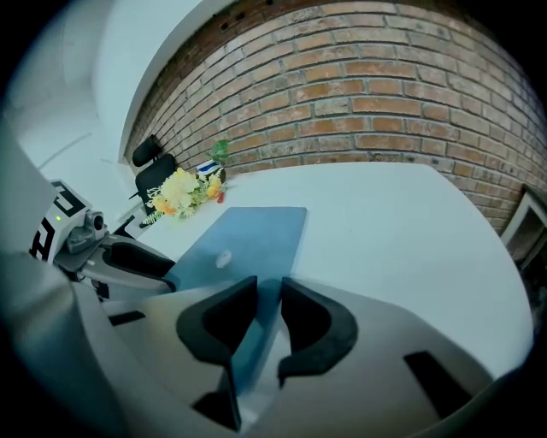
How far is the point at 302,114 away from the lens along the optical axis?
368 mm

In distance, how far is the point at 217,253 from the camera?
15.3cm

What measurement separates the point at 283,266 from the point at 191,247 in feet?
0.497

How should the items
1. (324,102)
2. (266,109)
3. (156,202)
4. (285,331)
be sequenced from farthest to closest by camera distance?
1. (266,109)
2. (324,102)
3. (156,202)
4. (285,331)

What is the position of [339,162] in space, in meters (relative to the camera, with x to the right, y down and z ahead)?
(0.248, -0.192, 0.418)

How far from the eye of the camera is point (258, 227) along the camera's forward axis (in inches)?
6.84

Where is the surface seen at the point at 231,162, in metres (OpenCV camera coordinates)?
(-0.203, -0.268, 0.612)

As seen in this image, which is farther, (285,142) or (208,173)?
(285,142)

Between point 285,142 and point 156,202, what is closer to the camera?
point 156,202

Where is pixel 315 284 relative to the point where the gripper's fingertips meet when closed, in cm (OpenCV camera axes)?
(4.8, 1.1, 0.1)

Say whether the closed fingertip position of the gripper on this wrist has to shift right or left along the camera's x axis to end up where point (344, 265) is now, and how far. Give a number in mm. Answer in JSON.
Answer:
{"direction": "right", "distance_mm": 79}

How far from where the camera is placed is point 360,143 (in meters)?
0.349

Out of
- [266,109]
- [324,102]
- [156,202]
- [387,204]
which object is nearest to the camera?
[387,204]

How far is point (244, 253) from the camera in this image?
0.479 ft

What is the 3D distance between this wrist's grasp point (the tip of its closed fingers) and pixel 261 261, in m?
0.029

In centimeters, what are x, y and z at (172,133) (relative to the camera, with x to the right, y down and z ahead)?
(-64.8, -53.6, 63.5)

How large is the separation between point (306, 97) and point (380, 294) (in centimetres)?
51.5

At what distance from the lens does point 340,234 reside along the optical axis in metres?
0.143

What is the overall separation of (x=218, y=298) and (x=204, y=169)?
42.7cm

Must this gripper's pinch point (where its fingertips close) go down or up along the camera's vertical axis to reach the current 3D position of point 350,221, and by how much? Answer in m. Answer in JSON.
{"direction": "up", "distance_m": 0.045}

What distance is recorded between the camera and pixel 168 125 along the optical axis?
0.606 metres

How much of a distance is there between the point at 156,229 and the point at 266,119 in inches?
20.77

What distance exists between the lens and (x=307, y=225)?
0.172 m

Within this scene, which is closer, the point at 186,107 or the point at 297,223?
the point at 297,223

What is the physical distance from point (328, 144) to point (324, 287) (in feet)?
1.491

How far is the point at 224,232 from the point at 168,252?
0.135m

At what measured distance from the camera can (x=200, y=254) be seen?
0.157m
